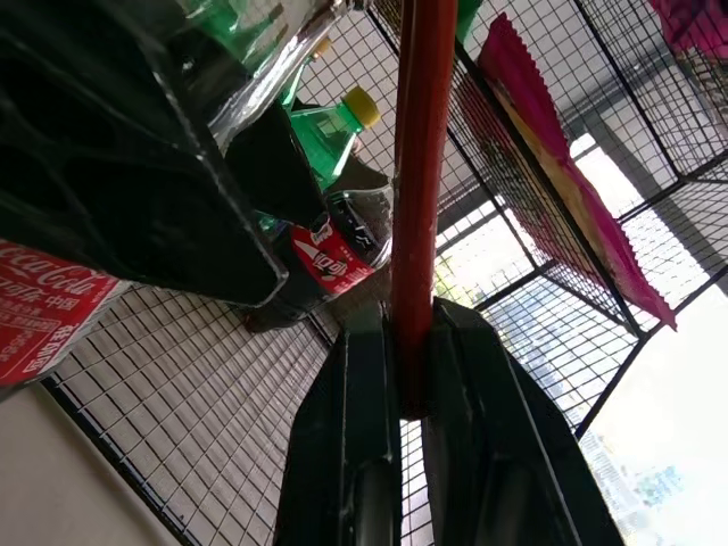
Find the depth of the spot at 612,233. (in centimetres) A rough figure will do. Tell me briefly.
Depth: 20 centimeters.

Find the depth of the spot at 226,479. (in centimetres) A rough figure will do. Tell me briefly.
Depth: 21 centimeters.

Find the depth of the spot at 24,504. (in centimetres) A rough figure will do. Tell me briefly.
Depth: 13 centimeters.

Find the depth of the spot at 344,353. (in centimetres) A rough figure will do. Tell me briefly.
Depth: 8 centimeters.

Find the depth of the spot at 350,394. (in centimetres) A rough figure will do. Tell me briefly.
Depth: 7 centimeters.

